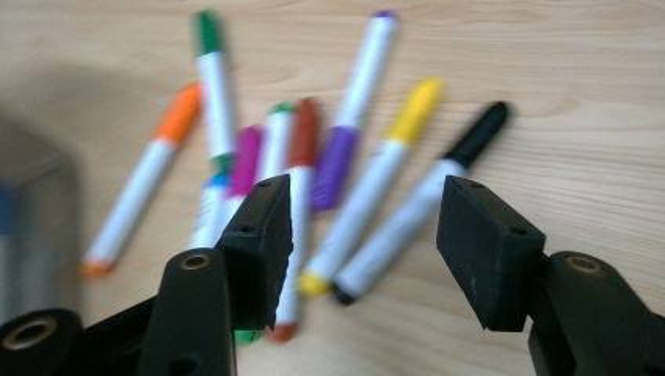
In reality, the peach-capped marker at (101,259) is 1.6 cm wide.
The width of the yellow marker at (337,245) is 1.5 cm.
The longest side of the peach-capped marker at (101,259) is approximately 13.4 cm.
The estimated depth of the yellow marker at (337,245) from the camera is 17.1 cm.
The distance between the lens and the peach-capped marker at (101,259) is 19.7 cm.
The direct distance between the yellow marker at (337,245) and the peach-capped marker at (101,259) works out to 14.1 cm.
